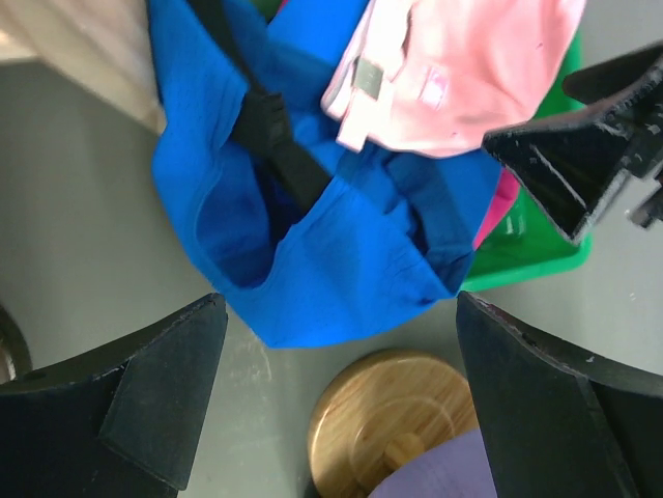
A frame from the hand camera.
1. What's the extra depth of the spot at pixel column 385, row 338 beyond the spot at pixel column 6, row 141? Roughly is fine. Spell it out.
eight centimetres
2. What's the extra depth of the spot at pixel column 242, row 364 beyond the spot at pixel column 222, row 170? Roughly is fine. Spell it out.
sixteen centimetres
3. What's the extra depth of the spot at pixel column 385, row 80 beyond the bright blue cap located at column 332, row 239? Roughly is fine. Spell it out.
five centimetres
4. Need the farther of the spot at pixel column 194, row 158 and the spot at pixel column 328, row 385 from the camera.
the spot at pixel column 328, row 385
